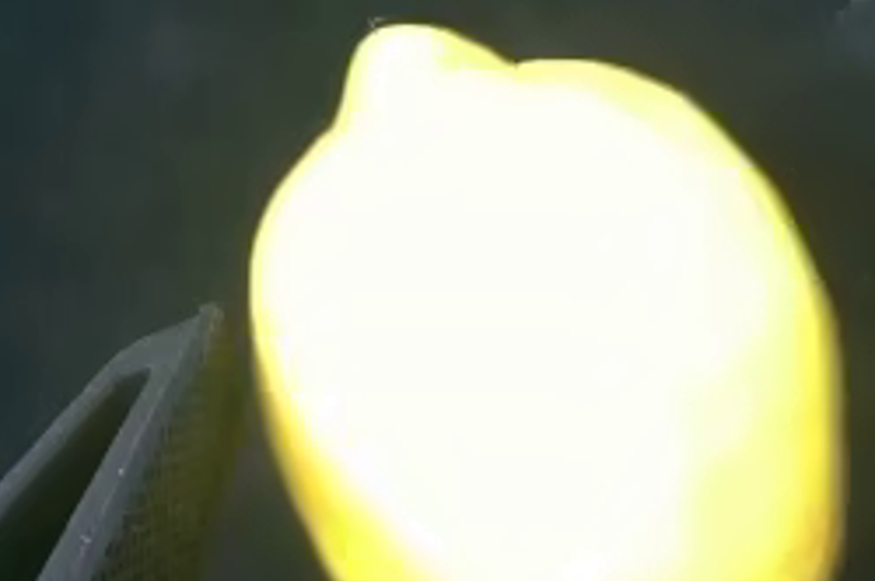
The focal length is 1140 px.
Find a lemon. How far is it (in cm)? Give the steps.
Position in the image: (554, 407)
Edges: (264, 402), (838, 402)
Size in the image = 838 - 264 = 574 px
Actual size ≈ 5.6 cm
Depth = focal length * actual size / size in the image = 1140 * 5.6 / 574 = 11.1 cm
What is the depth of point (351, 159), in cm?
11.1
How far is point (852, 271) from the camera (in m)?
0.154
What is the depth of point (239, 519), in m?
0.171
